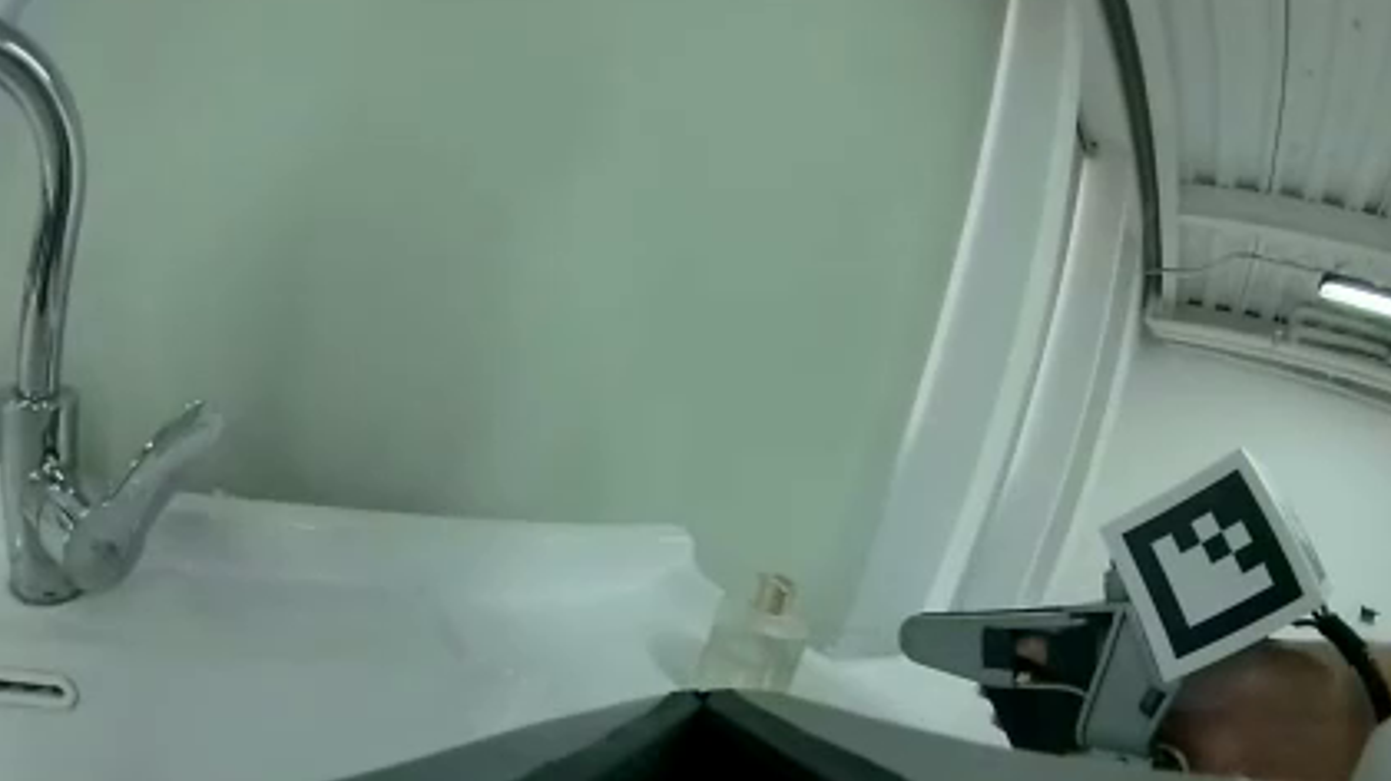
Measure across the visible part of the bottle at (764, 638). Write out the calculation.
True size ~ 6.2 cm
Edge pixels: (716, 623), (801, 651)
Size in pixels = sqrt((801 - 716)**2 + (651 - 623)**2) = 89 px
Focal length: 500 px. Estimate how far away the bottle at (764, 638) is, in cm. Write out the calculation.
Distance = focal length * true size / size in pixels = 500 * 6.2 / 89 = 34.8 cm
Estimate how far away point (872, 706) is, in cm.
37.9
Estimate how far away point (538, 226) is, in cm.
49.0
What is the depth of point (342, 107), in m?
0.34
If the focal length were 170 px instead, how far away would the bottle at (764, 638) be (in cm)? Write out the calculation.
Distance = focal length * true size / size in pixels = 170 * 6.2 / 89 = 11.8 cm
